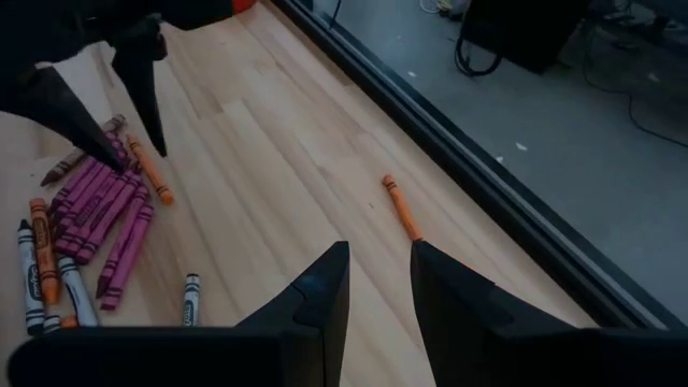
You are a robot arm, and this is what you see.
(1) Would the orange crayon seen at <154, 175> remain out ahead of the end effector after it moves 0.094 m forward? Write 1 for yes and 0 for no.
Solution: 1
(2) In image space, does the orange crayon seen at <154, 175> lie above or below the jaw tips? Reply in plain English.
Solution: The orange crayon seen at <154, 175> appears above the jaw tips in the photo.
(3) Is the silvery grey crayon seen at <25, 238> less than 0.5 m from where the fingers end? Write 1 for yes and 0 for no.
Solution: 1
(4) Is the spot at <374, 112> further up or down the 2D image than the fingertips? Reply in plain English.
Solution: The spot at <374, 112> is further up in the 2D image.
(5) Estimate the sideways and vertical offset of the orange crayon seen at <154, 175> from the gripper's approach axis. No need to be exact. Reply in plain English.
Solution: Shift 0.17 m left and 0.03 m down.
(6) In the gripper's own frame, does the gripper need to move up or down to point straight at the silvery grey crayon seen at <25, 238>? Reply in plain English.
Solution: You'd move down.
